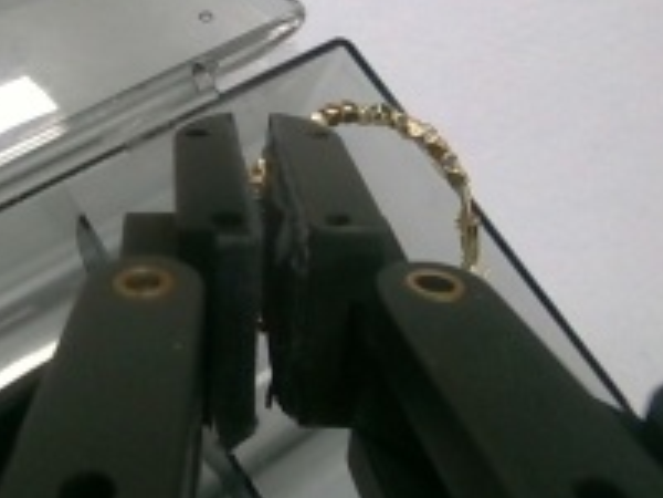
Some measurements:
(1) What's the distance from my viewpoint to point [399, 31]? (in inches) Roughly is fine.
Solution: 8 inches.
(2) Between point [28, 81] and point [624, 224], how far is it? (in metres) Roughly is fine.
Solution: 0.16 metres.
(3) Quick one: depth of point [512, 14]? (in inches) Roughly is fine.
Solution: 9 inches.
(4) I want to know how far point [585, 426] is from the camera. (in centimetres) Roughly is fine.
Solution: 7 centimetres.
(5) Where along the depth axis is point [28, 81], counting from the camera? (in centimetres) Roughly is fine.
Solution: 17 centimetres.
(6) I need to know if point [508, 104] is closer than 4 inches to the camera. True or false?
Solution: False.
